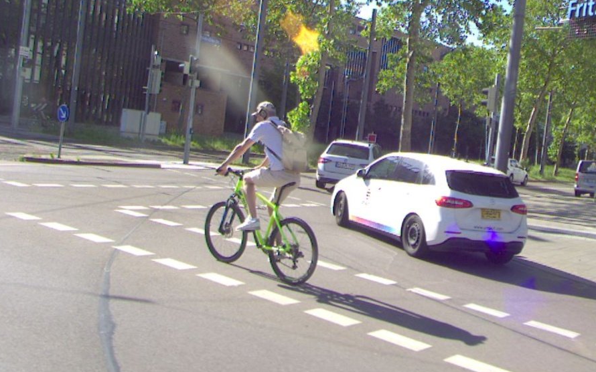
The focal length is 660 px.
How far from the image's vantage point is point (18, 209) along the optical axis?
9.83 m

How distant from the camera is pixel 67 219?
31.1 ft

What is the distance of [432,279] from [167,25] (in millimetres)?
53610

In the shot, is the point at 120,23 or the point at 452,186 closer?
the point at 452,186

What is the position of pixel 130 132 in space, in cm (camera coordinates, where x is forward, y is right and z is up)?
(3286, -790, 251)

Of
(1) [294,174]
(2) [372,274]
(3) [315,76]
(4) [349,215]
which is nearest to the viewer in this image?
(1) [294,174]

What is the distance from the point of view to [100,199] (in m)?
12.0

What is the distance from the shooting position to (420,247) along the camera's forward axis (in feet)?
31.9

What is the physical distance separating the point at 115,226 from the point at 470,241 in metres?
4.92

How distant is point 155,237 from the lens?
8865 millimetres

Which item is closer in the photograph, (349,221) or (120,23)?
(349,221)

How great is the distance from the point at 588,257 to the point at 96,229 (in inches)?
337

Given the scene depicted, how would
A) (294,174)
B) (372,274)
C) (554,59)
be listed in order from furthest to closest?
(554,59), (372,274), (294,174)

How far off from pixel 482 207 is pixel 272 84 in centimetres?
6835

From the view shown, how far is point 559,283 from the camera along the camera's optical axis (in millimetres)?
9541

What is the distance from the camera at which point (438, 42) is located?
96.6 ft

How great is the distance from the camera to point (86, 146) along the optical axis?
89.0 feet

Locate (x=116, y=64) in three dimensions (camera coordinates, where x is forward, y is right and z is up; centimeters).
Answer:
(5420, -1424, 938)

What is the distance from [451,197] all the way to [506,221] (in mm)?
943

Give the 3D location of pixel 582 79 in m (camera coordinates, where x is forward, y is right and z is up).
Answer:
(48.05, 21.70, 7.80)

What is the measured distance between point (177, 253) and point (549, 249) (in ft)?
25.5

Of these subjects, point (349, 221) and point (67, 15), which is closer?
point (349, 221)

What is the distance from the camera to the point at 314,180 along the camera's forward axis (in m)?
6.83
